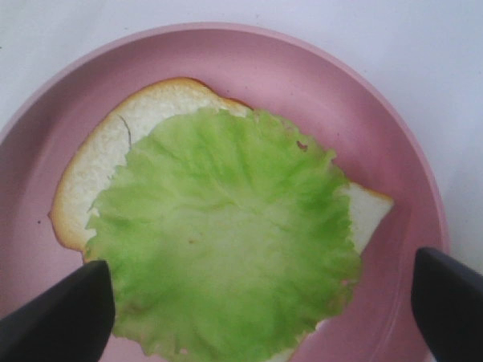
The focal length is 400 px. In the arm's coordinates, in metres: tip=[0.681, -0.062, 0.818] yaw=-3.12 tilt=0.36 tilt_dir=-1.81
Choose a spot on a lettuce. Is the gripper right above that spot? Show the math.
Lettuce: pixel (221, 224)
Spot straight below the gripper: (241, 247)
Gap right in the picture ≈ -0.008 m
Gap up in the picture ≈ 0.009 m
Picture right, in the arm's axes = (cos(yaw), sin(yaw)) = (cos(-3.12), sin(-3.12)) = (-1.000, -0.022)
Picture up, in the arm's axes = (-sin(yaw), cos(yaw)) = (0.022, -1.000)
Move = gap right × picture right + gap up × picture up = -0.008 × (-1.000, -0.022) + 0.009 × (0.022, -1.000) = (0.008, -0.009) m
New position = tip + move = (0.681, -0.062) + (0.008, -0.009) = (0.689, -0.071) m
Length of the move = √(0.008² + (-0.009)²) = 0.012 m
Lined up (within 0.02 m)? 0.012 < 0.02, so yes
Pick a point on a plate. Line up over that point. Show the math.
Plate: pixel (370, 345)
Spot straight below the gripper: (241, 247)
Gap right in the picture ≈ 0.064 m
Gap up in the picture ≈ -0.050 m
Picture right, in the arm's axes = (cos(yaw), sin(yaw)) = (cos(-3.12), sin(-3.12)) = (-1.000, -0.022)
Picture up, in the arm's axes = (-sin(yaw), cos(yaw)) = (0.022, -1.000)
Move = gap right × picture right + gap up × picture up = 0.064 × (-1.000, -0.022) + (-0.050) × (0.022, -1.000) = (-0.065, 0.049) m
New position = tip + move = (0.681, -0.062) + (-0.065, 0.049) = (0.616, -0.013) m
Length of the move = √((-0.065)² + 0.049²) = 0.081 m
Lined up already (within 0.02 m)? 0.081 ≥ 0.02, so no
